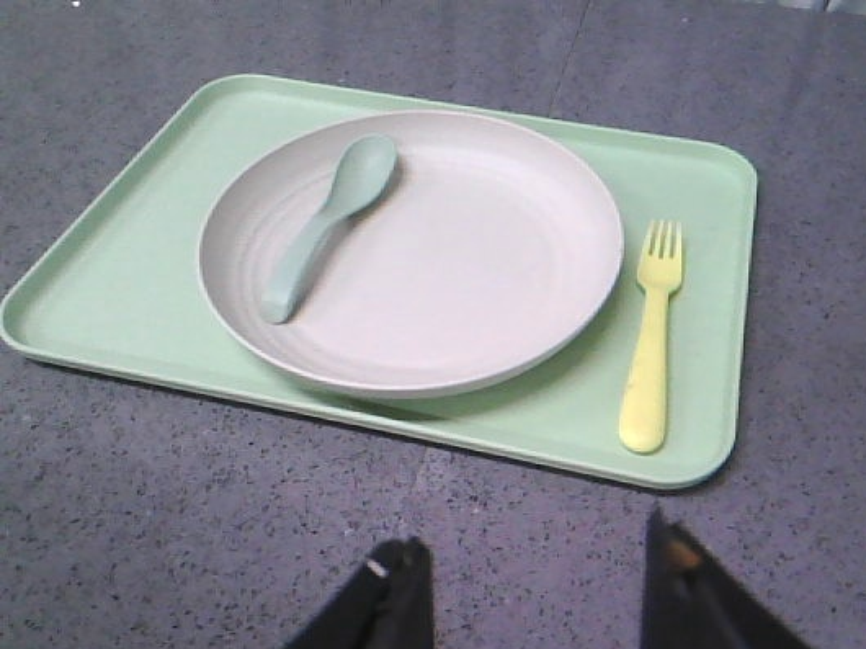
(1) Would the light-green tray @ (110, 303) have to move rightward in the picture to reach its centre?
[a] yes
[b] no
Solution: [a] yes
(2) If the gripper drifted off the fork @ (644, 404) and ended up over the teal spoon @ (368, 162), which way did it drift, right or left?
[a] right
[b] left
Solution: [b] left
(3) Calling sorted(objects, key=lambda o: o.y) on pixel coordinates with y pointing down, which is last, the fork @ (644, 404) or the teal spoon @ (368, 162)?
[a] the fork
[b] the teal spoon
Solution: [a] the fork
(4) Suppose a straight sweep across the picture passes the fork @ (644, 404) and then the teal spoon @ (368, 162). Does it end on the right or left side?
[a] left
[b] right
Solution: [a] left
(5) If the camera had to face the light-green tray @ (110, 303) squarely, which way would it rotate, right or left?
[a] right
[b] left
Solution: [b] left
